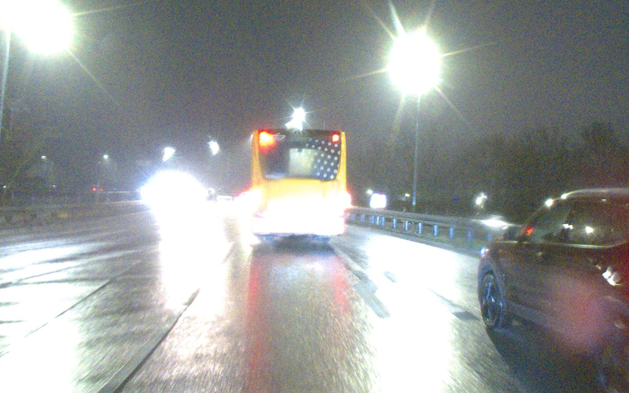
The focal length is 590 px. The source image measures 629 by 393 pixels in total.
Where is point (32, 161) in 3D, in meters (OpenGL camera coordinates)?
(-15.51, 1.84, -32.79)

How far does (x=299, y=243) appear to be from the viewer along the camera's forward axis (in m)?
14.9

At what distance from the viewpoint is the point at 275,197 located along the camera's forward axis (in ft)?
48.8

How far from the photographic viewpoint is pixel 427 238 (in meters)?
18.4

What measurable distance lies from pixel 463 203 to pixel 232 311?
116 feet

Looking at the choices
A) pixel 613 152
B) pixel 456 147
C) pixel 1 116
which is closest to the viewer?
pixel 613 152

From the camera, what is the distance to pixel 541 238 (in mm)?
5690

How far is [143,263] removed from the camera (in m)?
12.2

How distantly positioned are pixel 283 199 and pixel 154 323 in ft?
27.0

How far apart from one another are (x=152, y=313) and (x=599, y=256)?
509 cm

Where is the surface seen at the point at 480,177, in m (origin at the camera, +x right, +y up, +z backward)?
(14.27, 1.58, -50.06)

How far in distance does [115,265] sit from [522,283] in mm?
8344

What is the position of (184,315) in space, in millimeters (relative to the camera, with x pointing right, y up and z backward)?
(-1559, -1355, -7098)

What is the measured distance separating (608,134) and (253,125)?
8354mm

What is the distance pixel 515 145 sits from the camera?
52.2 m

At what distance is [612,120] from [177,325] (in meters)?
7.68

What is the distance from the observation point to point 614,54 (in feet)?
31.4

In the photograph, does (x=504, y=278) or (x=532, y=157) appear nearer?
(x=504, y=278)

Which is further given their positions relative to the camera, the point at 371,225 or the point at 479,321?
the point at 371,225

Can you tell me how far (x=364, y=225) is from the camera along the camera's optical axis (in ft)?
83.9

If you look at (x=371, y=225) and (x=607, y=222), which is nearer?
(x=607, y=222)

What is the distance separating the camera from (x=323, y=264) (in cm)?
1503

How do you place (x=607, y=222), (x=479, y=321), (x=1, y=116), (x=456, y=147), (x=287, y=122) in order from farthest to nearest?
(x=456, y=147), (x=1, y=116), (x=287, y=122), (x=479, y=321), (x=607, y=222)
